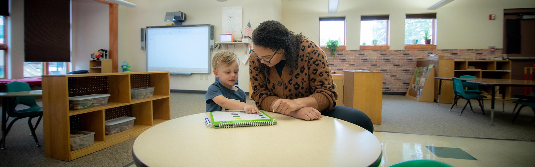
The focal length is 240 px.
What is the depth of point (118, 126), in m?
2.707
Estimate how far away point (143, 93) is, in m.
2.954
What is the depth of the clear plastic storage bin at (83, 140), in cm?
222.7
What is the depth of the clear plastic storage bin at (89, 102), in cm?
226.0
